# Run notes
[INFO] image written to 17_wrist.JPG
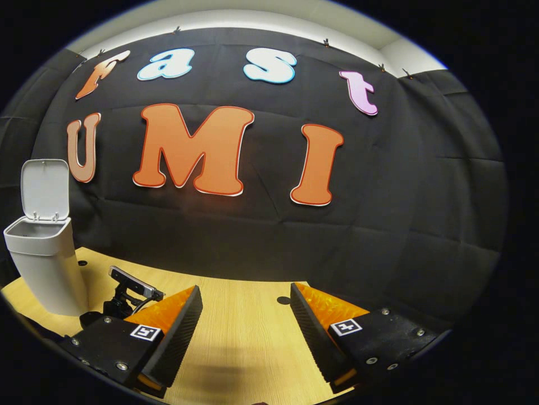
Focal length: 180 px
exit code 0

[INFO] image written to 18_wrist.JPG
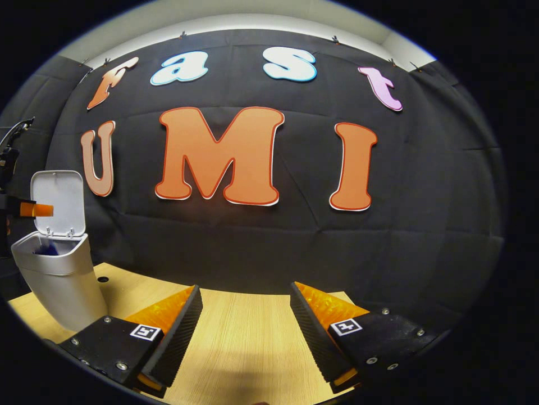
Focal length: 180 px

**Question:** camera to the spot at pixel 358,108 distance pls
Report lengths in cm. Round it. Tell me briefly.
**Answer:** Estimated at 47 cm.

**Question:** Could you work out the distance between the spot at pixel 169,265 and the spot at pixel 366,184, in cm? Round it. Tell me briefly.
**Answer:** About 71 cm apart.

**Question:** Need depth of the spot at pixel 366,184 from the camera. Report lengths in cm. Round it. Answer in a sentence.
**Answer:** It's 49 cm away.

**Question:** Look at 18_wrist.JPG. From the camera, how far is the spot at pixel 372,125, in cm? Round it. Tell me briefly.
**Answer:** 48 cm.

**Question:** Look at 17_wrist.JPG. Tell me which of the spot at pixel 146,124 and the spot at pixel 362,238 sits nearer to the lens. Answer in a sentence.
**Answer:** The spot at pixel 146,124 is nearer.

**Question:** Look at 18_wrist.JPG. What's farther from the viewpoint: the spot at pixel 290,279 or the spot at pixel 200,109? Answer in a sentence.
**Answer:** I'd go with the spot at pixel 290,279.

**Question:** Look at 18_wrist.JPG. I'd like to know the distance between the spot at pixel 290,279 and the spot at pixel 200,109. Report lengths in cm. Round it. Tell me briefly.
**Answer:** roughly 67 cm

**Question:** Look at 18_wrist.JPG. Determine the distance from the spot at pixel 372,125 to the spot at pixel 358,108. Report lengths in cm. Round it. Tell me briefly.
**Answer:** Approximately 8 cm.

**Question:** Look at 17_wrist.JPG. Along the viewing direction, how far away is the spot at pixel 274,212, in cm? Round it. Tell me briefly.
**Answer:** Close to 56 cm.

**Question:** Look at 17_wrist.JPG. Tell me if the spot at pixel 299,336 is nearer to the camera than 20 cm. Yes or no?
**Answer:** No

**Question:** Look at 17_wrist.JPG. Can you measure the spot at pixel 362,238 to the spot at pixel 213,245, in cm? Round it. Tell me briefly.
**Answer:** About 58 cm.

